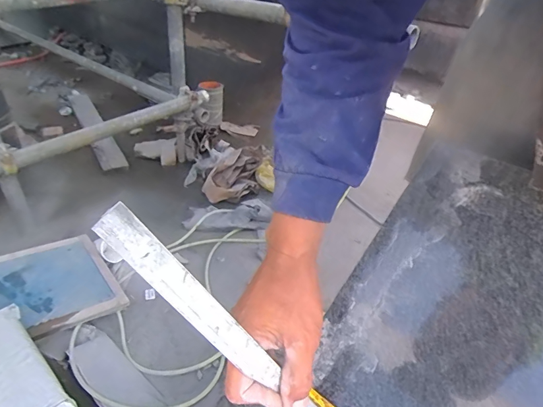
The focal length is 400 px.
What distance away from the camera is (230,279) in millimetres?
1096

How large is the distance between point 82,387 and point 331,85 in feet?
2.420

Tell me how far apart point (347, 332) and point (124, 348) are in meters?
0.648

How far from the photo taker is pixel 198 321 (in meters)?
0.289

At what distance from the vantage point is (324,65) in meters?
0.335

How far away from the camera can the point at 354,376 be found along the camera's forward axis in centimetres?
39.1

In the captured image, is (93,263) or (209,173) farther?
(209,173)

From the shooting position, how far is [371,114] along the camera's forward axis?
1.194ft

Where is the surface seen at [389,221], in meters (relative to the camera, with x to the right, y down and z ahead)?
(0.126, 0.020, 0.442)

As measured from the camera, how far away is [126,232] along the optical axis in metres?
0.251

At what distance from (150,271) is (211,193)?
3.649 feet

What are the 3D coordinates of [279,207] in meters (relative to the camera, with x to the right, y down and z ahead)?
(0.006, 0.003, 0.363)

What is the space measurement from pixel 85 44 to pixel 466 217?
2.665 m

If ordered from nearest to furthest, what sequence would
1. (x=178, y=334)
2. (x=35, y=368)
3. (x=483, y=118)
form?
(x=483, y=118)
(x=35, y=368)
(x=178, y=334)

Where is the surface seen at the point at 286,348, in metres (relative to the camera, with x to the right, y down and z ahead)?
(0.012, 0.121, 0.332)

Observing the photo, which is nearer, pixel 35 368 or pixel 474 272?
pixel 474 272

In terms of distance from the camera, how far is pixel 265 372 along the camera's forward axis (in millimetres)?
332

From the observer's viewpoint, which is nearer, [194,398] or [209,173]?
[194,398]

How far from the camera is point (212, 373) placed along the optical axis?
2.783ft

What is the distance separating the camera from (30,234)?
117.4cm

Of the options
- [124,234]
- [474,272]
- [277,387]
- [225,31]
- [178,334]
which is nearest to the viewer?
[124,234]

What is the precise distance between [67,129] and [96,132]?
742 millimetres

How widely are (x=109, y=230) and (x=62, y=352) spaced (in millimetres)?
769
